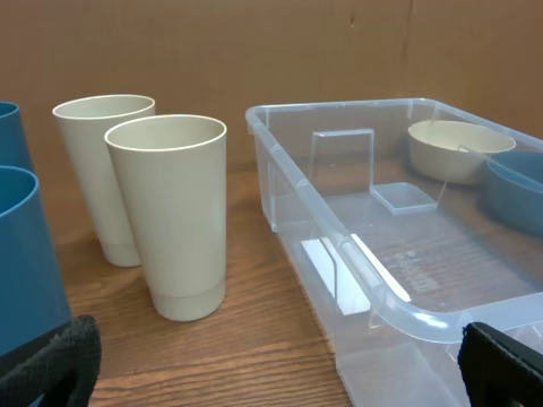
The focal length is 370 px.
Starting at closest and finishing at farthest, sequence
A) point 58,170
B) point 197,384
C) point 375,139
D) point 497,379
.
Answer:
point 497,379 → point 197,384 → point 375,139 → point 58,170

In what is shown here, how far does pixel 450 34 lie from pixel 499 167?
30.8cm

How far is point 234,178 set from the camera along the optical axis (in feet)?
2.004

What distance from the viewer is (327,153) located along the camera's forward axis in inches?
20.24

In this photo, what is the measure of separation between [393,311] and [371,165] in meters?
0.396

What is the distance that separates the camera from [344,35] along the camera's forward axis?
0.567 metres

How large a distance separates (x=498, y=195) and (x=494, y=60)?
35.9 cm

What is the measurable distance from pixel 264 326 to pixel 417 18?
0.533 meters

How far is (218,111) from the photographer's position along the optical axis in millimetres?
582

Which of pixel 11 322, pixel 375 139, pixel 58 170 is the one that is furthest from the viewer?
pixel 58 170

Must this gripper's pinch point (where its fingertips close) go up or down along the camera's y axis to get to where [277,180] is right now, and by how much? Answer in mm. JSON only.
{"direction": "up", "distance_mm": 57}

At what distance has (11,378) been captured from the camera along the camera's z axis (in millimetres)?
66

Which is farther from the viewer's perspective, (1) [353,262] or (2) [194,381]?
(2) [194,381]

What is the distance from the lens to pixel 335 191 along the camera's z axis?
541 millimetres

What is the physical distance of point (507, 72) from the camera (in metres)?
0.657

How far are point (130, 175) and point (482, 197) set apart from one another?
403 millimetres

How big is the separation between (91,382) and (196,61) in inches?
20.38

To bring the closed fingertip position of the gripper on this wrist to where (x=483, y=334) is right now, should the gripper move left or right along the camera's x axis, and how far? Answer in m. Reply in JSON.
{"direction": "right", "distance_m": 0.048}

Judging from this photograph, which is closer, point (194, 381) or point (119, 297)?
point (194, 381)

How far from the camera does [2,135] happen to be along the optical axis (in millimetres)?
324

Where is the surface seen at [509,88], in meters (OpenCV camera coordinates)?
(0.450, -0.217, 0.674)

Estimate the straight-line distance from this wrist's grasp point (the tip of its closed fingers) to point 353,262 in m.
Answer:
0.114

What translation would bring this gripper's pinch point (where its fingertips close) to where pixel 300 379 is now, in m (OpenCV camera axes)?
(0.020, 0.102, 0.186)

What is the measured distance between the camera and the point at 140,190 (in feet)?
0.866

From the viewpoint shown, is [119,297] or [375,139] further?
[375,139]

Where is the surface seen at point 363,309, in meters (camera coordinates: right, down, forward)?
(0.055, 0.063, 0.216)

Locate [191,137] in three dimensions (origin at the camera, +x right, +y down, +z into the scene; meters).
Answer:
(-0.068, -0.057, 0.320)
